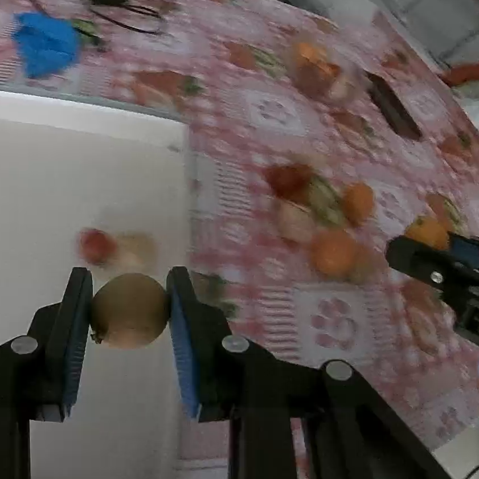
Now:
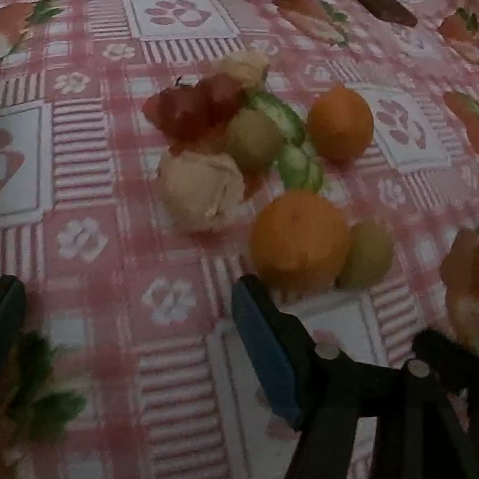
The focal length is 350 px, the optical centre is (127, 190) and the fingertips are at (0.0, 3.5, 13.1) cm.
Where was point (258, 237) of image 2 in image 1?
[317, 249]
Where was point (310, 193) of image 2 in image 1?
[340, 234]
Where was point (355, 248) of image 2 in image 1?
[357, 262]
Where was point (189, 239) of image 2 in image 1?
[284, 243]
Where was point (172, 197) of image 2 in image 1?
[285, 223]
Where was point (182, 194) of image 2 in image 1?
[291, 222]
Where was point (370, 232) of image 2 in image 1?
[364, 259]
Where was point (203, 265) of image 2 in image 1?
[289, 256]
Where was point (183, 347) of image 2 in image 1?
[280, 290]
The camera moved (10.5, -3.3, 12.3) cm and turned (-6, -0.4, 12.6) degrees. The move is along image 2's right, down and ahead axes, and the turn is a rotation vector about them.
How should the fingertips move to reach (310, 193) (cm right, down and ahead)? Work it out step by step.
Same point in image 1: (340, 234)
Lens distortion: too large to triangulate
Depth ~ 11.6 cm
Right of the camera ~ 6.7 cm
Down from the camera ~ 0.1 cm
Offset = (right, down, depth) - fingertips = (6.7, 0.1, 11.6) - (0.0, 3.5, 13.1) = (6.7, -3.4, -1.5) cm
Between the fingers? no
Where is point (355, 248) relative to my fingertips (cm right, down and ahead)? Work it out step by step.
Same point in image 1: (357, 262)
Lens distortion: too large to triangulate
Depth ~ 11.1 cm
Right of the camera ~ 8.6 cm
Down from the camera ~ 2.2 cm
Offset = (right, down, depth) - fingertips = (8.6, 2.2, 11.1) - (0.0, 3.5, 13.1) = (8.6, -1.3, -2.0) cm
Between the fingers? no
